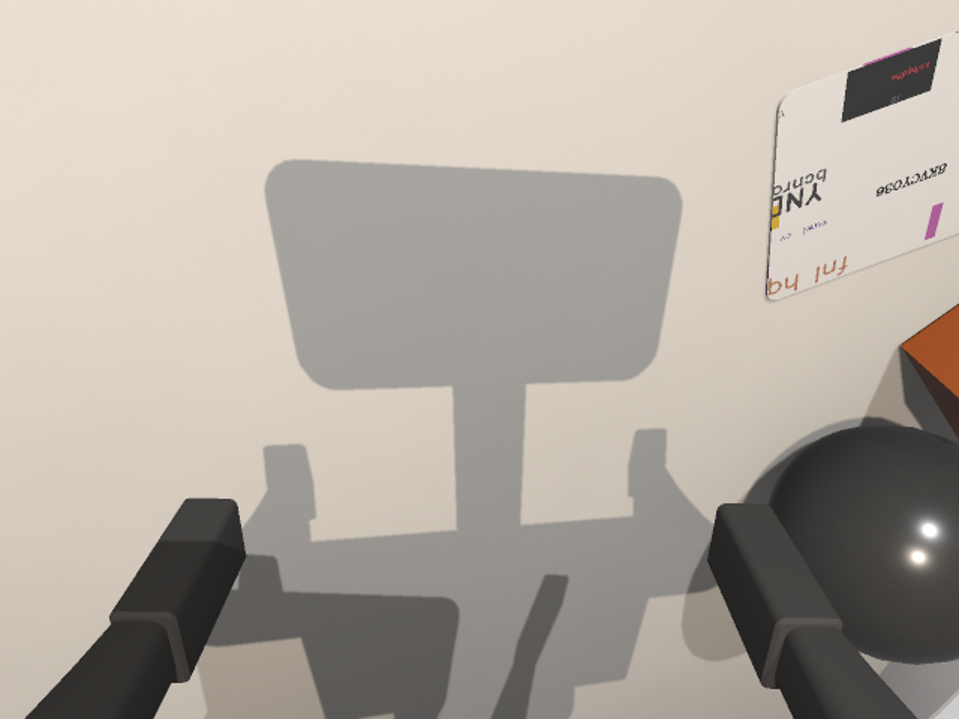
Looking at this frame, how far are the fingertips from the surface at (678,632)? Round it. The gap is 8 inches.
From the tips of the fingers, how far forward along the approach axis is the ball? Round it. I'd say 2 inches.
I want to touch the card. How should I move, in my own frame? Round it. 3 inches to the right, 2 inches up and 2 inches forward from the fingertips.
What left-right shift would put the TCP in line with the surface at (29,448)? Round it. My estimate is 4 inches to the left.
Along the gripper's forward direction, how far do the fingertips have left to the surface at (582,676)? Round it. Close to 5 inches.
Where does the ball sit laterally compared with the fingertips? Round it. About 4 inches to the right, I think.
